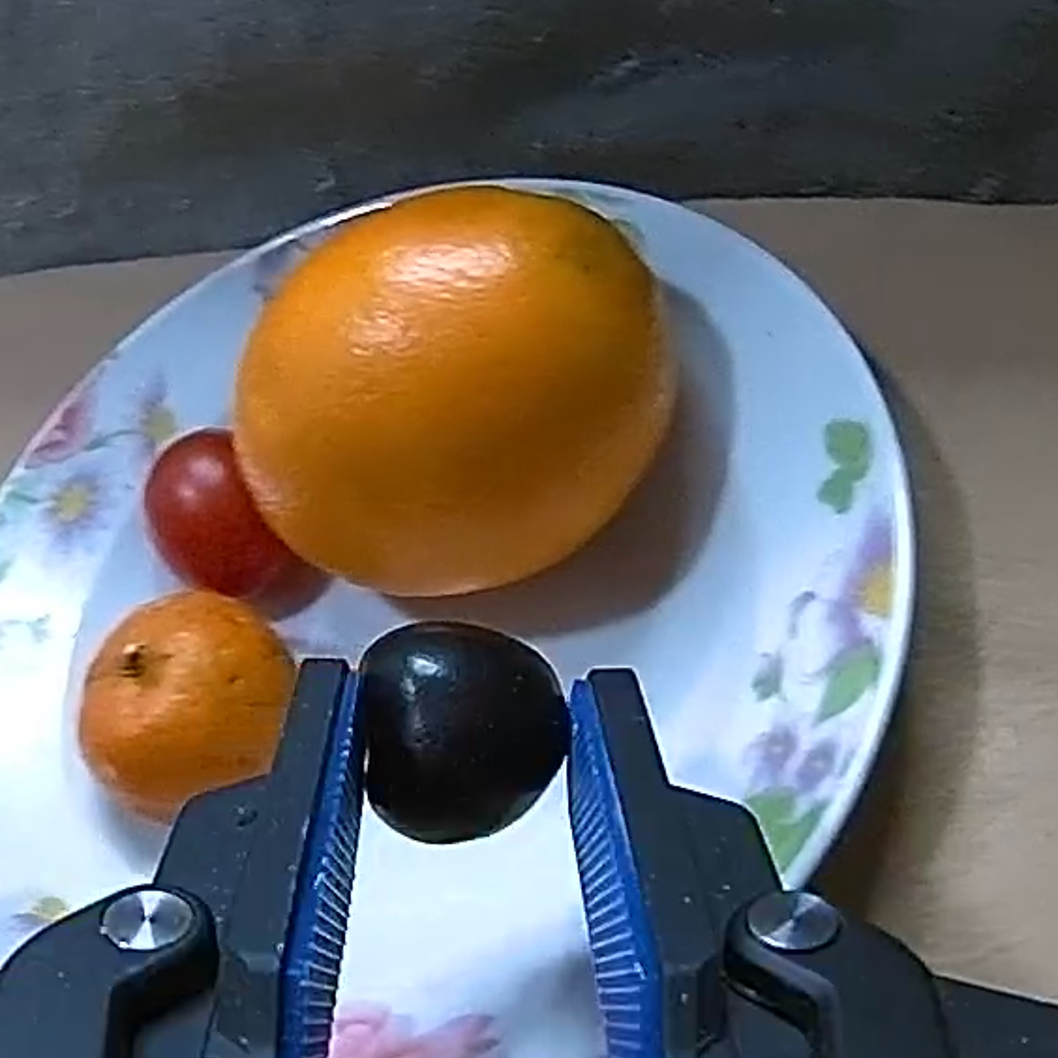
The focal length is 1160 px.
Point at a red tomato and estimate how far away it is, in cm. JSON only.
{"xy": [211, 511], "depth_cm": 20.9}
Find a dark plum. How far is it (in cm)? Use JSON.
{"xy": [460, 730], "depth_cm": 11.5}
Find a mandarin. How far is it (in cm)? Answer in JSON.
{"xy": [181, 719], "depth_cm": 17.7}
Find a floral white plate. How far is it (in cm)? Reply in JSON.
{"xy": [820, 424], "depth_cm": 17.3}
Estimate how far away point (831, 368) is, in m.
0.175
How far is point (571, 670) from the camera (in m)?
0.191
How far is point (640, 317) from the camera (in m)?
0.172
